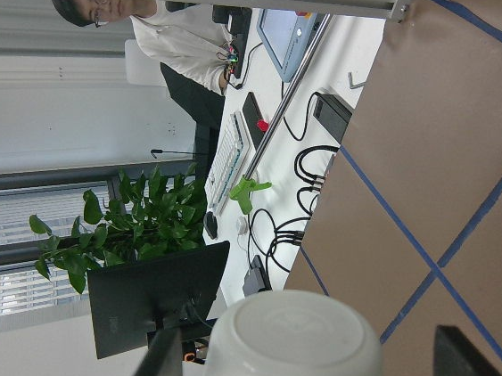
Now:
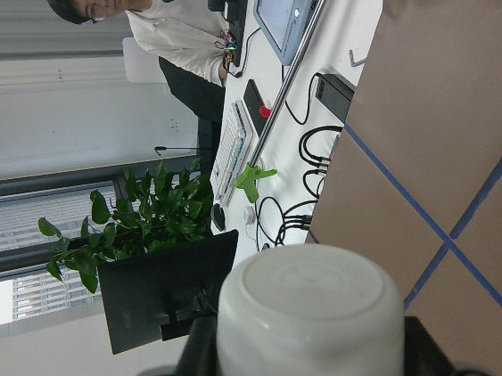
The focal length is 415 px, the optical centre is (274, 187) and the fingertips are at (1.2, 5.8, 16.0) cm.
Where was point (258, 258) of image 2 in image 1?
[249, 302]
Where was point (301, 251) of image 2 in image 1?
[289, 297]
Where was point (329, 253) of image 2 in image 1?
[315, 301]
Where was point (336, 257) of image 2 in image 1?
[322, 305]
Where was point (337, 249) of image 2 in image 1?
[323, 296]
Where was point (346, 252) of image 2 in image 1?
[331, 300]
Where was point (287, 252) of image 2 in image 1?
[276, 297]
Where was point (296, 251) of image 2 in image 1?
[285, 297]
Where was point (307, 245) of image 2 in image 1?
[294, 290]
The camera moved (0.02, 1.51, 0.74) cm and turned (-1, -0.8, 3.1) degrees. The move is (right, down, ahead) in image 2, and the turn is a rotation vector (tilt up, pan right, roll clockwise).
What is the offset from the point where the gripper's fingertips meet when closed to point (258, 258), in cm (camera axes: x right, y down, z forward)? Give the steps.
In image 1: (249, 302)
Lens distortion: small
Without the rotation = (249, 302) rotated by (1, 0.8, -3.1) degrees = (261, 295)
Disparity in y = 295 − 258 = 37 px
Pixels from centre = 295 − 187 = 108 px
Depth = (focal length × move down − pixels from centre × move ahead) / disparity = (415 × 1.51 − 108 × 0.74) / 37 = (626.65 − 79.92) / 37 = 546.73 / 37 = 14.8 cm
Right of the camera = (x − centre x) × depth / focal length = (258 − 274) × 14.8 / 415 = -0.6 cm
Down from the camera = (y − centre y) × depth / focal length = (258 − 187) × 14.8 / 415 = 2.5 cm
From the fingertips = (right, down, depth) − fingertips = (-0.6, 2.5, 14.8) − (1.2, 5.8, 16.0) = (-1.8, -3.3, -1.2) cm
Between the fingers? no
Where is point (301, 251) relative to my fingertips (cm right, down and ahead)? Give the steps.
In image 1: (289, 297)
Lens distortion: small
Without the rotation = (289, 297) rotated by (1, 0.8, -3.1) degrees = (300, 288)
Disparity in y = 288 − 251 = 37 px
Pixels from centre = 288 − 187 = 101 px
Depth = (focal length × move down − pixels from centre × move ahead) / disparity = (415 × 1.51 − 101 × 0.74) / 37 = (626.65 − 74.74) / 37 = 551.91 / 37 = 14.9 cm
Right of the camera = (x − centre x) × depth / focal length = (301 − 274) × 14.9 / 415 = 1.0 cm
Down from the camera = (y − centre y) × depth / focal length = (251 − 187) × 14.9 / 415 = 2.3 cm
From the fingertips = (right, down, depth) − fingertips = (1.0, 2.3, 14.9) − (1.2, 5.8, 16.0) = (-0.2, -3.5, -1.1) cm
Between the fingers? no
